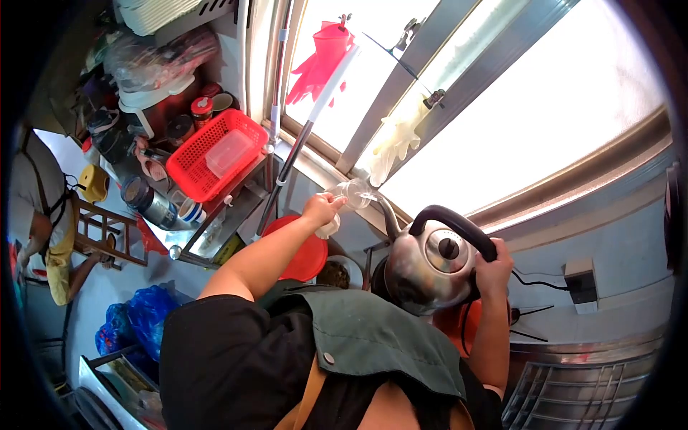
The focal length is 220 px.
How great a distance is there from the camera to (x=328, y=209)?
48.2 cm

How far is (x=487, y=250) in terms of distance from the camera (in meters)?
0.323

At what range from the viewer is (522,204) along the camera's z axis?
1.302 feet

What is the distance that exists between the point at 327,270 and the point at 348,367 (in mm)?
1081

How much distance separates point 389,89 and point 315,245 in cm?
83.9

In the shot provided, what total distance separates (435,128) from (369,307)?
0.346m

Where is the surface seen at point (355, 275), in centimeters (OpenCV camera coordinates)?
(5.0, 33.4, 127.6)

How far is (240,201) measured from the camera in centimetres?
82.7

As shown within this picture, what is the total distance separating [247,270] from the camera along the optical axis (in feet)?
1.035

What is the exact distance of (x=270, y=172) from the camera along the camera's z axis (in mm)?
738

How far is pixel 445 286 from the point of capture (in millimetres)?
457

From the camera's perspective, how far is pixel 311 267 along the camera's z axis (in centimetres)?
102.3

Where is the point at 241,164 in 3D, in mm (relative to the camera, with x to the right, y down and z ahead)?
(-283, -146, 531)

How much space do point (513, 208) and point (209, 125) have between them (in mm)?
825

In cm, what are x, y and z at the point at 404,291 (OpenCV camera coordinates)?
(12.5, 15.6, 44.9)

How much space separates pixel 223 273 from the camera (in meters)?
0.298
